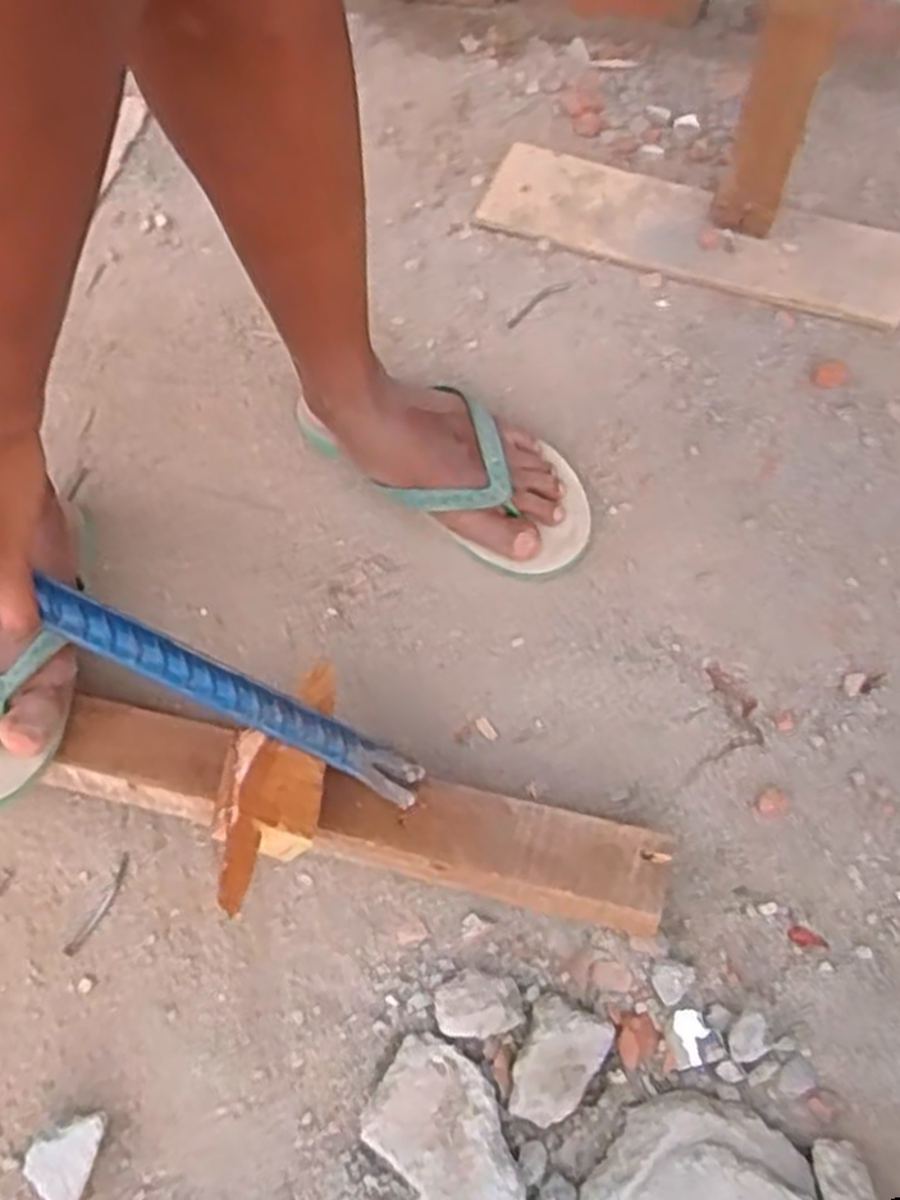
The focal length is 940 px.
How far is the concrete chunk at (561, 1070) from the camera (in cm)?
54.6
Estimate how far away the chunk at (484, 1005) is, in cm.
56.9
